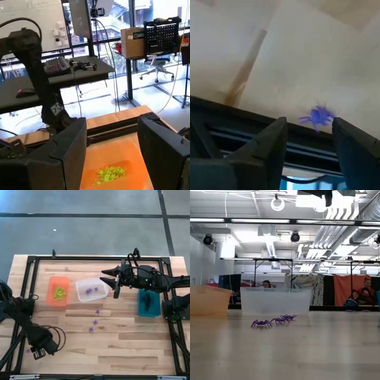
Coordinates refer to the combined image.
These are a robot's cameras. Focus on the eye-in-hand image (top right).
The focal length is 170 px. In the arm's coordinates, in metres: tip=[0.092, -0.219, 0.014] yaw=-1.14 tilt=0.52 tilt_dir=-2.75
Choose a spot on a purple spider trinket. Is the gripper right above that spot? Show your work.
Purple spider trinket: at (318, 116)
Where the gripper would land: (310, 92)
Gap right in the image ≈ 0.009 m
Gap up in the image ≈ -0.033 m
Image right, in the arm's axes = (cos(yaw), sin(yaw)) = (cos(-1.14), sin(-1.14)) = (0.418, -0.909)
Image up, in the arm's axes = (-sin(yaw), cos(yaw)) = (0.909, 0.418)
Move = gap right × image right + gap up × image up = 0.009 × (0.418, -0.909) + (-0.033) × (0.909, 0.418) = (-0.026, -0.022) m
Goal = tip + move = (0.092, -0.219) + (-0.026, -0.022) = (0.066, -0.241) m
Length of the move = √((-0.026)² + (-0.022)²) = 0.034 m
Lined up (within 0.02 m)? 0.034 ≥ 0.02, so no
